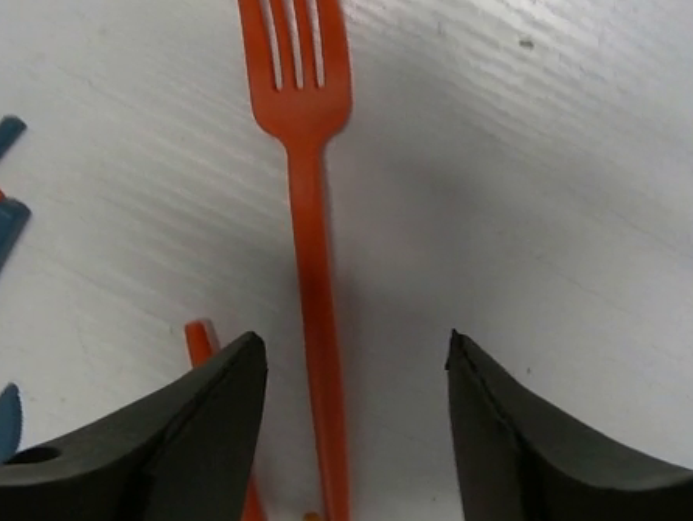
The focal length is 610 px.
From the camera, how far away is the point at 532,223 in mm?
146

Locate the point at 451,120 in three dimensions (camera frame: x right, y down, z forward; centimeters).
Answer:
(2.4, -3.2, 14.0)

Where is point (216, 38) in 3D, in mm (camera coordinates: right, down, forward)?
(-29, -50, 139)

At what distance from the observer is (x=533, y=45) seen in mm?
134

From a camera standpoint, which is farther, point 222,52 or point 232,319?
point 232,319

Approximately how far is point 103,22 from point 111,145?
27 millimetres

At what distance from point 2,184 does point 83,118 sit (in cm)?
2.8

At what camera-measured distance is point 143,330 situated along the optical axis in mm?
165

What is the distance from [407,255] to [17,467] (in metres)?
0.101

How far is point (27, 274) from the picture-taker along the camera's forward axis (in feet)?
0.532

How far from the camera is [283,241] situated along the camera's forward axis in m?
0.153

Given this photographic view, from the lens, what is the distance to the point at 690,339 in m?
0.152

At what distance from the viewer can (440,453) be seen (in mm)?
169

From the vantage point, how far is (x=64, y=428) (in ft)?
0.580

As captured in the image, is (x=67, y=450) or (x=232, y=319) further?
(x=232, y=319)

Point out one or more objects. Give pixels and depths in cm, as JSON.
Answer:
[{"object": "red-orange fork", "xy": [292, 98], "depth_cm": 14.1}]

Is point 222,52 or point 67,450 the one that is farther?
point 222,52
